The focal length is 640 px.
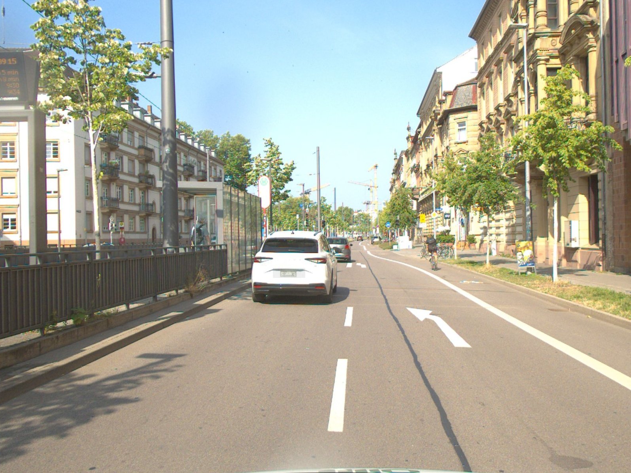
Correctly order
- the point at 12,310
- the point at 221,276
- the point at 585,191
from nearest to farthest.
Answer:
the point at 12,310, the point at 221,276, the point at 585,191

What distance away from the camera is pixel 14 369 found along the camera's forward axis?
677cm

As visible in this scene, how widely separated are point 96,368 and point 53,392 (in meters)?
1.15

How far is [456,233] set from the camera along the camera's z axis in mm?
62915

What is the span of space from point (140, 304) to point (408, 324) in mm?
4774

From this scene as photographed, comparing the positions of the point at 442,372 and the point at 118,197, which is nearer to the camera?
the point at 442,372

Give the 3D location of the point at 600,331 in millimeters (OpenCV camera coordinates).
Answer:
(4756, 1515, 10486)

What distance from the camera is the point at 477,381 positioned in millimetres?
6716

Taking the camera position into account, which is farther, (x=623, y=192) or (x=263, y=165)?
(x=263, y=165)

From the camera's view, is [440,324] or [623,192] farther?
[623,192]

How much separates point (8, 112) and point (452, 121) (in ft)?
192

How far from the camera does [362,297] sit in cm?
1589

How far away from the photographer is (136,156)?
249ft

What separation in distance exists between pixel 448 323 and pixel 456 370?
158 inches

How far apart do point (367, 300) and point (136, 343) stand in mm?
7324

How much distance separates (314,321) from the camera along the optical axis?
11600 mm

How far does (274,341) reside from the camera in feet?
29.9

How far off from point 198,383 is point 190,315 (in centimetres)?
538

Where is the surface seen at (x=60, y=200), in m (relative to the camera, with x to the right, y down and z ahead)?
(-23.77, -3.17, 60.16)

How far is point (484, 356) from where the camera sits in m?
8.11

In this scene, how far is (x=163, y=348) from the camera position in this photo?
8685 mm

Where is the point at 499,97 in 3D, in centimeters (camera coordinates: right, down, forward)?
(1184, -848, 4049)

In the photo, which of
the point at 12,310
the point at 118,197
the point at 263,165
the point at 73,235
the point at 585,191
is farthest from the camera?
the point at 118,197
